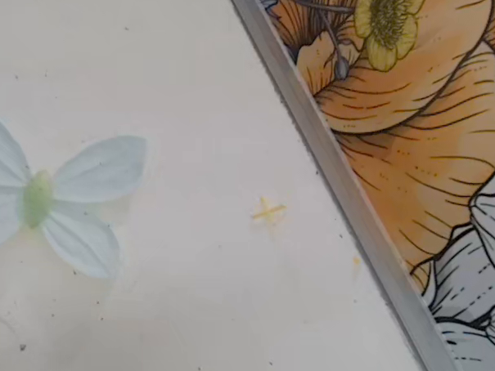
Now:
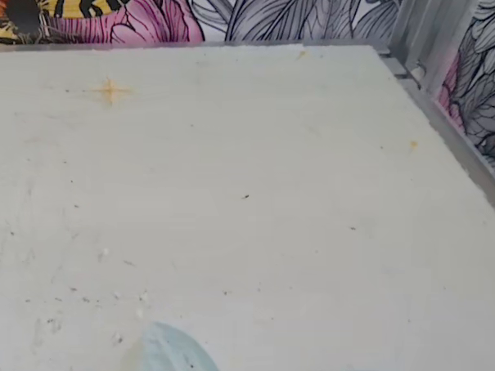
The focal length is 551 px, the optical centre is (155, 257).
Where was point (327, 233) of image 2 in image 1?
[106, 32]
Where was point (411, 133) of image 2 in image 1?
out of view
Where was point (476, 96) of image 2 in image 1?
out of view
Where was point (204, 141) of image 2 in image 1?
out of view
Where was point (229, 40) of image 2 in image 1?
out of view
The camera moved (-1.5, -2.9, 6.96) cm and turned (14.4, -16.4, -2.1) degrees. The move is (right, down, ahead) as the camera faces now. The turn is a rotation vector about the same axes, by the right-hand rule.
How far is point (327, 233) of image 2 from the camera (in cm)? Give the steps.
Same point in image 1: (106, 32)
Lens distortion: small, but non-square pixels can throw off triangulation
Depth by eye ≈ 27.5 cm
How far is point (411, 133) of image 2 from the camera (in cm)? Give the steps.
Same point in image 1: out of view, so can't triangulate
Depth by eye ≈ 33.1 cm
